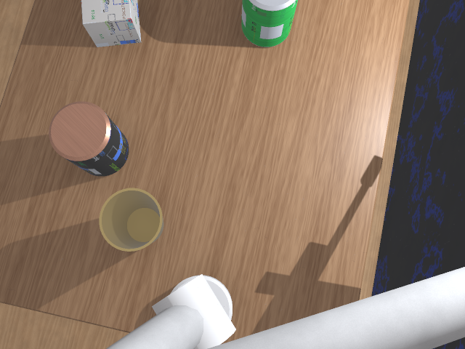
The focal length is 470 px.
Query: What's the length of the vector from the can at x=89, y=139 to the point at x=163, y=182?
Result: About 5.3 in.
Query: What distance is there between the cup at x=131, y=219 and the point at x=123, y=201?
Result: About 2.3 in.
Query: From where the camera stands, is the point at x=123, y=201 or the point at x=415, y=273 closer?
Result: The point at x=123, y=201.
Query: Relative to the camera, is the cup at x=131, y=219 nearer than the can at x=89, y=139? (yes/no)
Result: No.
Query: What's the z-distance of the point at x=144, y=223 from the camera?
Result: About 25.2 in.
